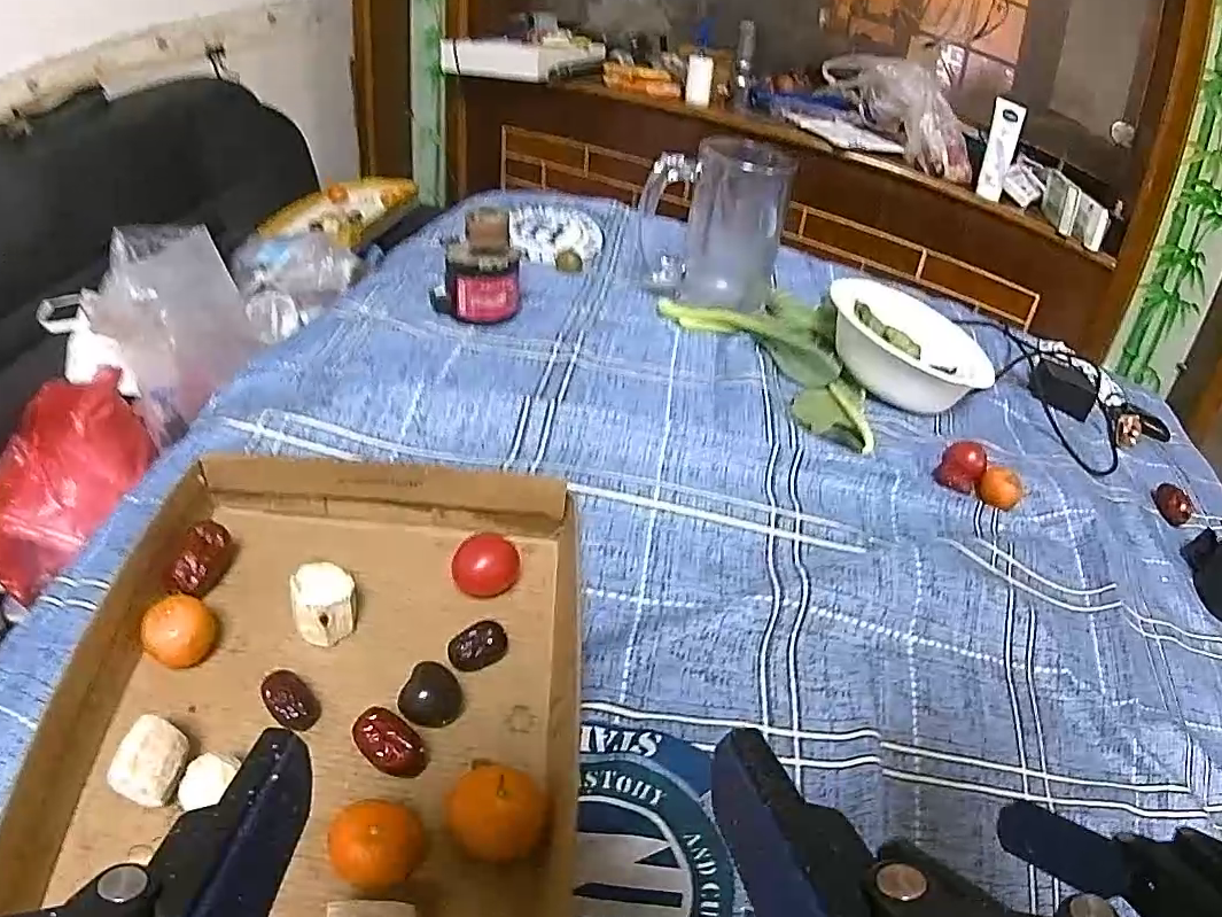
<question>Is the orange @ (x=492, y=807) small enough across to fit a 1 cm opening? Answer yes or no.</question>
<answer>No.</answer>
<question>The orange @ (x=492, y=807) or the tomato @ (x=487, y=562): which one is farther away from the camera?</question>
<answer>tomato</answer>
